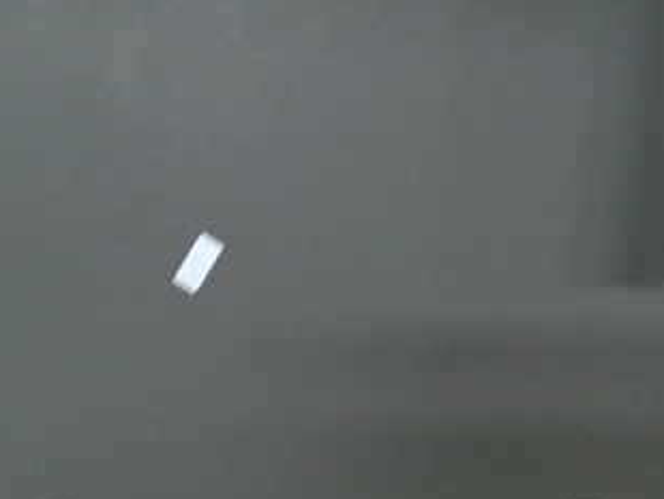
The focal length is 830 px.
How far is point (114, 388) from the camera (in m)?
0.576
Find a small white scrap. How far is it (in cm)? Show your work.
Location: (202, 258)
Endpoints: (182, 290), (213, 239)
Apparent span = √((213 - 182)² + (290 - 239)²) = 60 px
Physical span ≈ 4.1 cm
Depth = focal length · physical span / apparent span = 830 · 4.1 / 60 = 56.7 cm
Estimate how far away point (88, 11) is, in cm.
54.4
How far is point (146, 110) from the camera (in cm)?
55.4
